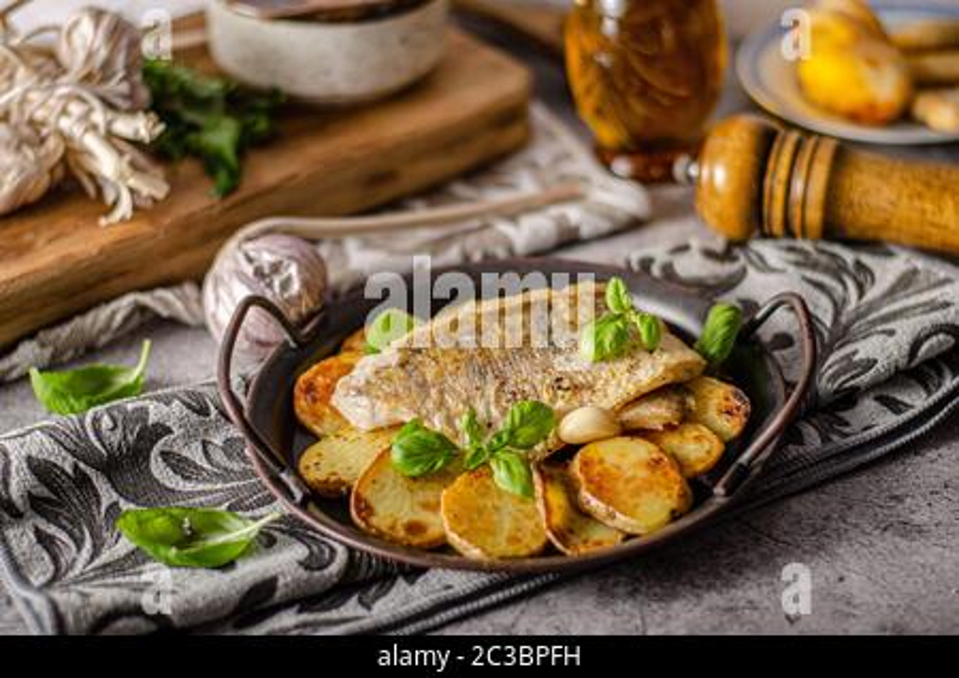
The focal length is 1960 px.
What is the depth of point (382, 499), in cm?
81.9
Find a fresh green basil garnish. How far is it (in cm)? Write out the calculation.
Position in the image: (190, 534)
Edge pixels: (120, 531), (275, 519)
Size in pixels = sqrt((275 - 120)**2 + (531 - 519)**2) = 155 px
True size ~ 6.6 cm
Distance from the camera = focal length * true size / size in pixels = 1960 * 6.6 / 155 = 83.5 cm
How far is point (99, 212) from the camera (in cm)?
103.9
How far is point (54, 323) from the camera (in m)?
1.008
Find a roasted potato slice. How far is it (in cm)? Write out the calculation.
Position in the image: (629, 485)
Edge pixels: (572, 463), (689, 508)
Size in pixels = sqrt((689 - 572)**2 + (508 - 463)**2) = 125 px
True size ~ 5.2 cm
Distance from the camera = focal length * true size / size in pixels = 1960 * 5.2 / 125 = 81.5 cm
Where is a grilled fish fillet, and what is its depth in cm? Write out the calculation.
Position in the image: (504, 363)
Edge pixels: (337, 384), (691, 350)
Size in pixels = sqrt((691 - 337)**2 + (384 - 350)**2) = 356 px
True size ~ 15.7 cm
Distance from the camera = focal length * true size / size in pixels = 1960 * 15.7 / 356 = 86.4 cm
